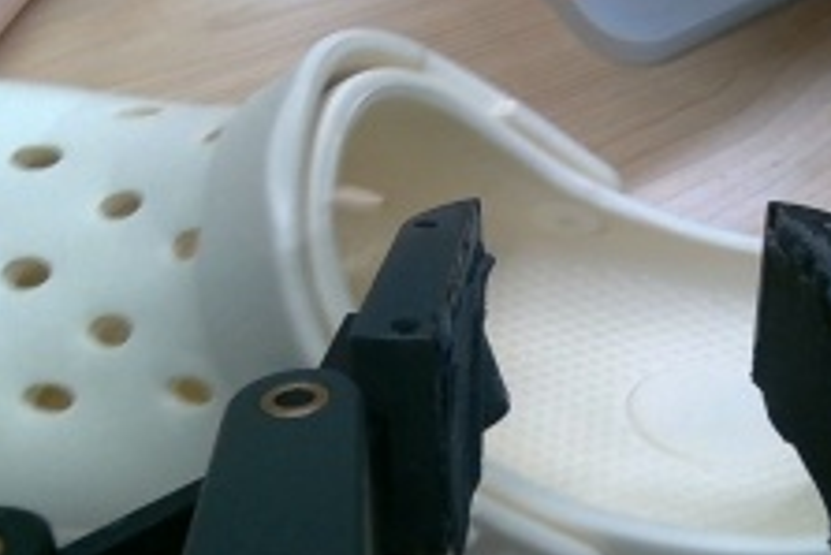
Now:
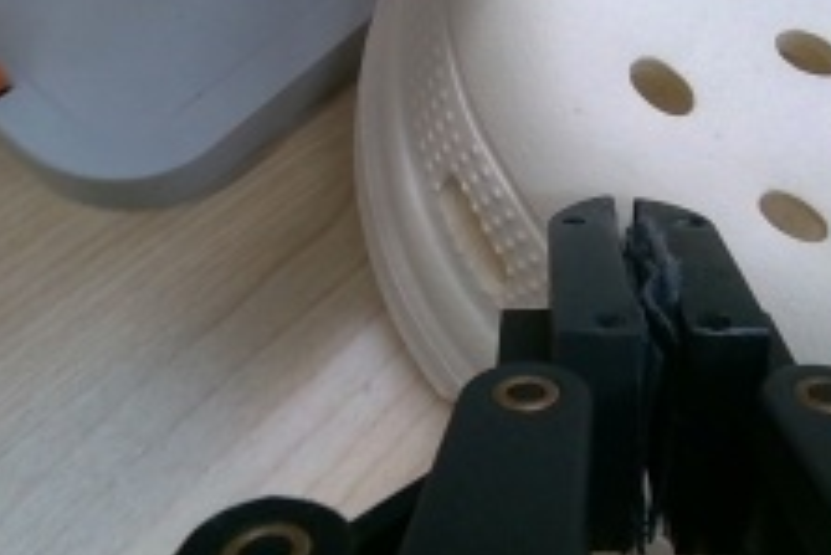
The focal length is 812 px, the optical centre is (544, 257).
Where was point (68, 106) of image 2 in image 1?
[607, 3]
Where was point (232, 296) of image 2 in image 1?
[663, 114]
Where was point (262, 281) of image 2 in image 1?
[679, 111]
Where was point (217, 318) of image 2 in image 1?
[655, 122]
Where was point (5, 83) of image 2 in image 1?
out of view
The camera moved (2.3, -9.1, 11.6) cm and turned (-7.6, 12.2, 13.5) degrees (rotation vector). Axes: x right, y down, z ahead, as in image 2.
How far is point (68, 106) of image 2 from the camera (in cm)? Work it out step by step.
In image 1: (607, 3)
Lens distortion: small
Corrected for the turn = (607, 3) rotated by (7.6, -12.2, -13.5) degrees = (354, -113)
Parallax in x = 354 - 68 = 286 px
Pixels from centre = 354 - 544 = -190 px
Depth = (focal length * move right - pixels from centre * move ahead) / parallax = (812 * 2.3 - (-190) * 11.6) / 286 = (1867.6 - (-2204)) / 286 = 4071.6 / 286 = 14.2 cm
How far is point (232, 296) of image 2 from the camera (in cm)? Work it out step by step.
In image 1: (663, 114)
Lens distortion: small
Corrected for the turn = (663, 114) rotated by (7.6, -12.2, -13.5) degrees = (441, -3)
Parallax in y = -3 - 296 = -299 px
Pixels from centre = -3 - 257 = -260 px
Depth = (focal length * move down - pixels from centre * move ahead) / parallax = (812 * (-9.1) - (-260) * 11.6) / (-299) = (-7389.2 - (-3016)) / (-299) = -4373.2 / (-299) = 14.6 cm
